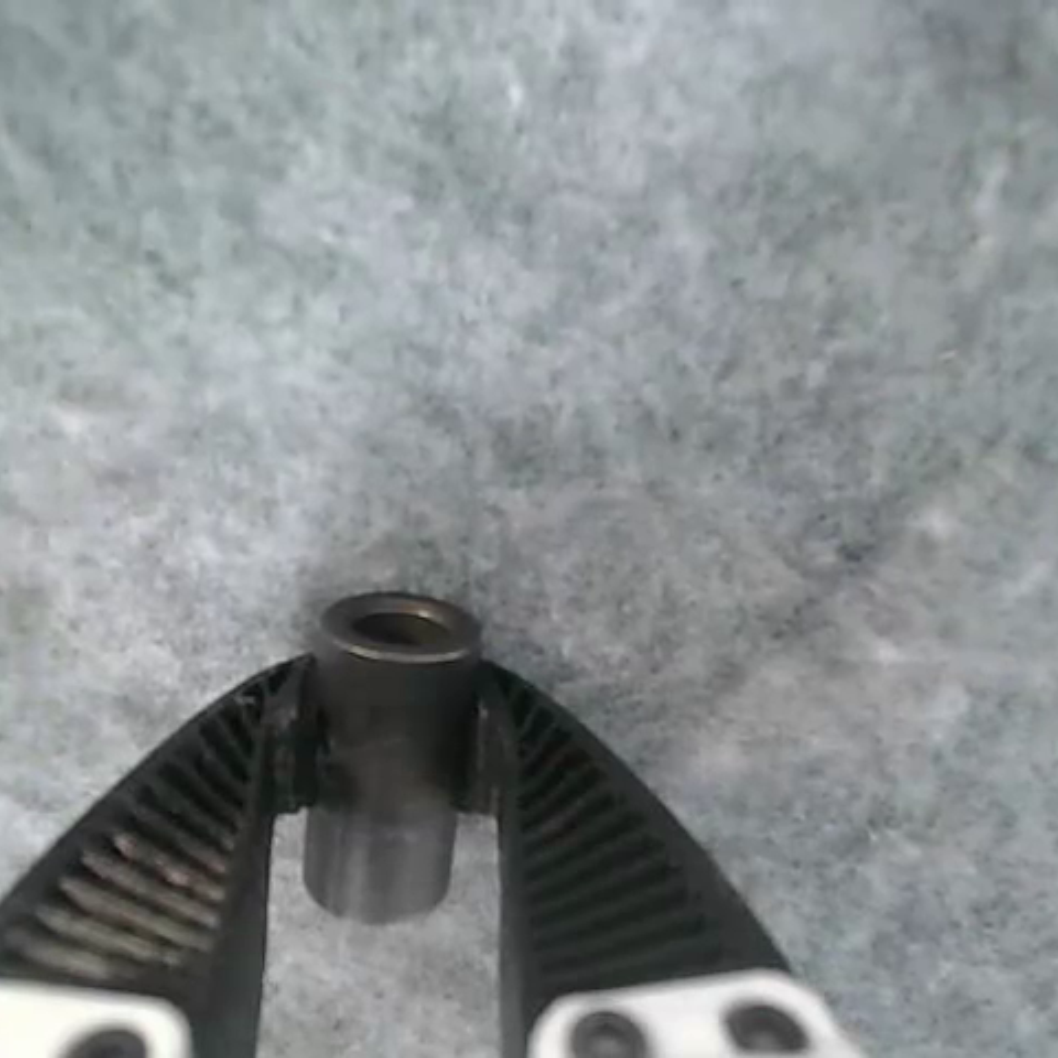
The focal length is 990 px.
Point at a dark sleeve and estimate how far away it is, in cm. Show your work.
Pixel: (386, 818)
Opposite edges: (357, 919), (407, 597)
Size in pixels = √((407 − 357)² + (919 − 597)²) = 326 px
Real size ≈ 3.8 cm
Depth = focal length × real size / size in pixels = 990 × 3.8 / 326 = 11.5 cm
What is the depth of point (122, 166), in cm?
10.2
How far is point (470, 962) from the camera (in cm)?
13.5
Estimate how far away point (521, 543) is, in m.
0.116
